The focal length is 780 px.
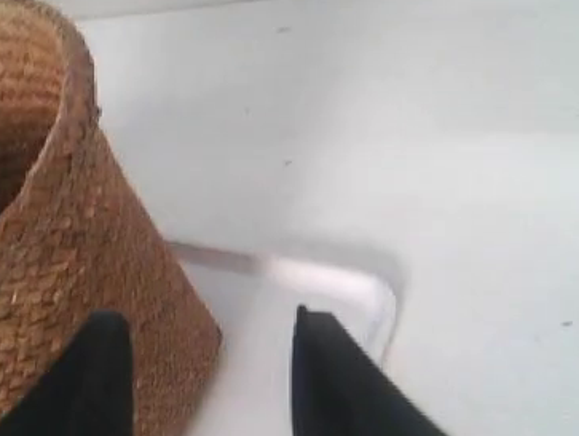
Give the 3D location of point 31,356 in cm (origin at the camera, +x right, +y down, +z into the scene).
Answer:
(-10.1, 5.5, 30.5)

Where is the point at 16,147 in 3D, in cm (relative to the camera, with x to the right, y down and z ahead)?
(-17.0, -4.3, 47.3)

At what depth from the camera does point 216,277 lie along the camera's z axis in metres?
0.55

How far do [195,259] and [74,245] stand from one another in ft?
0.82

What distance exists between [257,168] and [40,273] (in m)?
0.32

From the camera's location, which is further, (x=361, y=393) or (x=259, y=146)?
(x=259, y=146)

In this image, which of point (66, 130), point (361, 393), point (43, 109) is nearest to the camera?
point (361, 393)

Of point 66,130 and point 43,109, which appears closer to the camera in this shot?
point 66,130

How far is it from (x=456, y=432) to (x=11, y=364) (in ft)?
0.76

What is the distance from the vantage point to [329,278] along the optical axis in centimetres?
50.7

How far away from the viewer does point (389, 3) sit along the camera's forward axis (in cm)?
69.5

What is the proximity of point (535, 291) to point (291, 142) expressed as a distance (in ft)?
0.74

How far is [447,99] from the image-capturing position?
589 millimetres

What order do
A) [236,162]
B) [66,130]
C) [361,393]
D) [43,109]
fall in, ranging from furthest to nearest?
[236,162]
[43,109]
[66,130]
[361,393]

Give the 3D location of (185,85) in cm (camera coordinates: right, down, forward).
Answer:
(-9.6, -12.3, 71.8)

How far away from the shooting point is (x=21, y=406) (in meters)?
0.09

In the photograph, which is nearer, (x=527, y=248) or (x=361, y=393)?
(x=361, y=393)

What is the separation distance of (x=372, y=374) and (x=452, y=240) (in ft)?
1.36

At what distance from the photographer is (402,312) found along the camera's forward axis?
0.48m

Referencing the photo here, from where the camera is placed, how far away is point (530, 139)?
1.764ft

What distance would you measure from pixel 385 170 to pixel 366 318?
123mm

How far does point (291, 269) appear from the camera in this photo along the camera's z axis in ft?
1.71

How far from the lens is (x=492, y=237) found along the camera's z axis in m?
0.49
